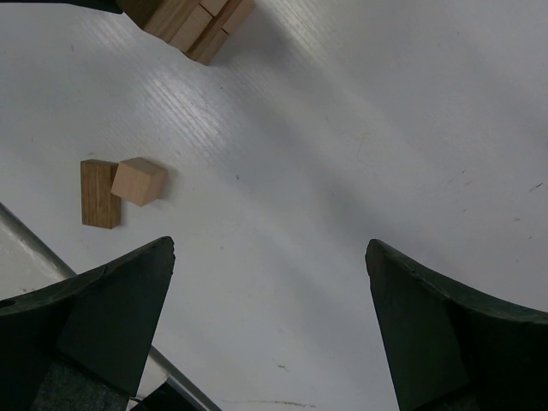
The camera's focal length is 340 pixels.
Question: Not the length, the width: how wide is the tan cube @ (139,180)? Reply in plain English.
Answer: Side to side, the width of the tan cube @ (139,180) is about 0.040 m.

